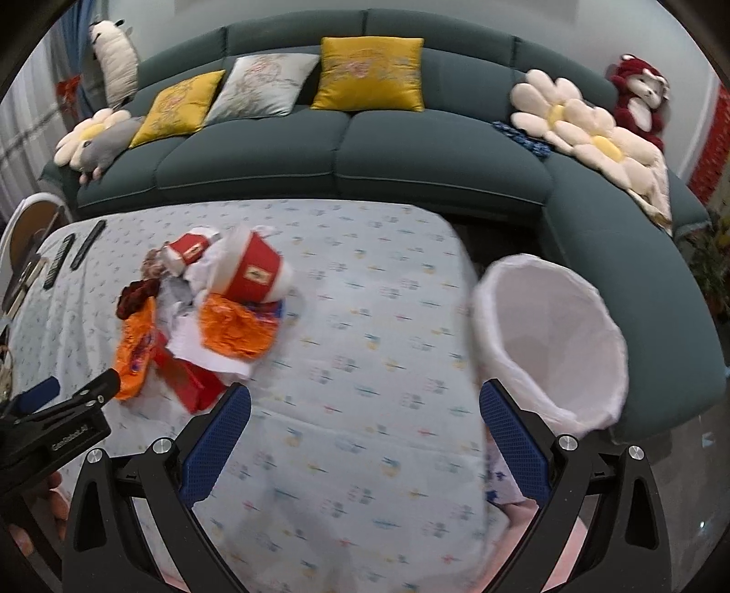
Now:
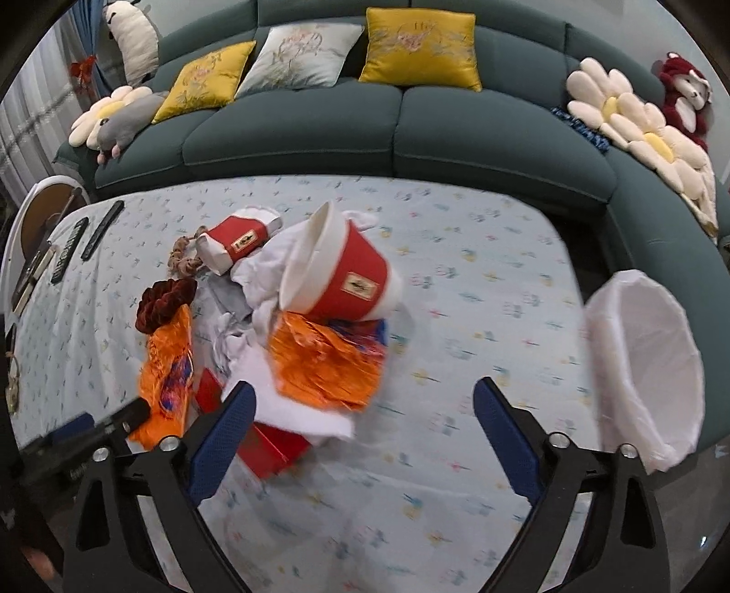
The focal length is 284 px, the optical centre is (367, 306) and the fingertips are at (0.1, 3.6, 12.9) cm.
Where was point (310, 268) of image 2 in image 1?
[223, 263]
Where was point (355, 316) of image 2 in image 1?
[258, 298]
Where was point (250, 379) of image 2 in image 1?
[185, 337]
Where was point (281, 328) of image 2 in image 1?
[206, 303]
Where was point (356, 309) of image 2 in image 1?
[256, 292]
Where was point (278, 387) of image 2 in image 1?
[202, 341]
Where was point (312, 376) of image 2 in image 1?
[224, 334]
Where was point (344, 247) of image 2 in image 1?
[246, 248]
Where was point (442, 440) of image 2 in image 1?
[318, 387]
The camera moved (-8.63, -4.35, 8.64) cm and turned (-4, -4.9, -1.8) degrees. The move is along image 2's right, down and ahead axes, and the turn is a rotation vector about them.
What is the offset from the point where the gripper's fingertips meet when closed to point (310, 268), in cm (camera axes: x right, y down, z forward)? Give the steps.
Same point in image 1: (223, 263)
Lens distortion: too large to triangulate
Depth by eye: about 18.6 cm
Right of the camera = (x - centre x) * depth / focal length = (310 - 367) * 18.6 / 284 = -3.7 cm
Down from the camera = (y - centre y) * depth / focal length = (268 - 306) * 18.6 / 284 = -2.5 cm
Offset = (right, down, depth) - fingertips = (-3.7, -2.5, 18.6) - (0.1, 3.6, 12.9) = (-3.8, -6.1, 5.7) cm
Between the fingers? no
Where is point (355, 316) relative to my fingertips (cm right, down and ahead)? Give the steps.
Same point in image 1: (258, 298)
Lens distortion: too large to triangulate
Depth by eye: about 22.1 cm
Right of the camera = (x - centre x) * depth / focal length = (355 - 367) * 22.1 / 284 = -0.9 cm
Down from the camera = (y - centre y) * depth / focal length = (316 - 306) * 22.1 / 284 = 0.8 cm
Offset = (right, down, depth) - fingertips = (-0.9, 0.8, 22.1) - (0.1, 3.6, 12.9) = (-1.0, -2.8, 9.2) cm
Between the fingers? no
